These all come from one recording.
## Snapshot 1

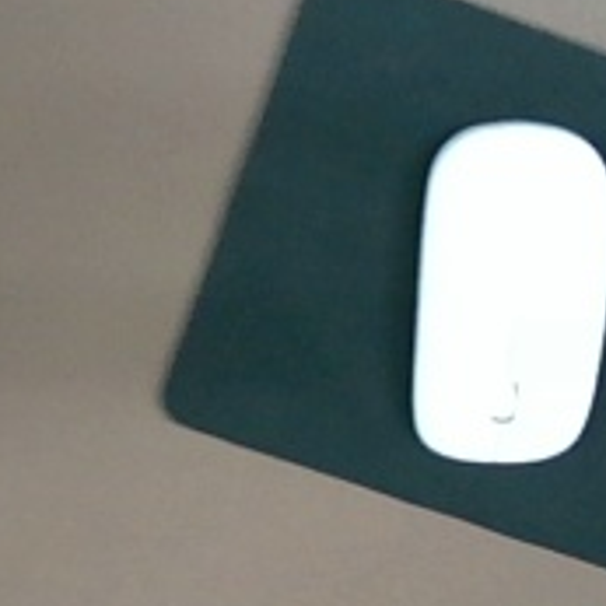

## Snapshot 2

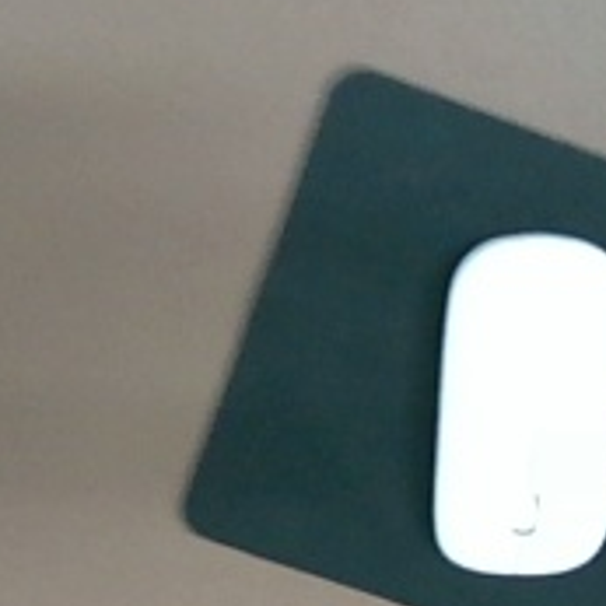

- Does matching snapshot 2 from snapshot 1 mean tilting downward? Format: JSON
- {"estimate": "no"}
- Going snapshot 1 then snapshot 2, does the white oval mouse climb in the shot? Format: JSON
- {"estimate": "no"}
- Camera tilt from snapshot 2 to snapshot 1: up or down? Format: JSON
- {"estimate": "down"}
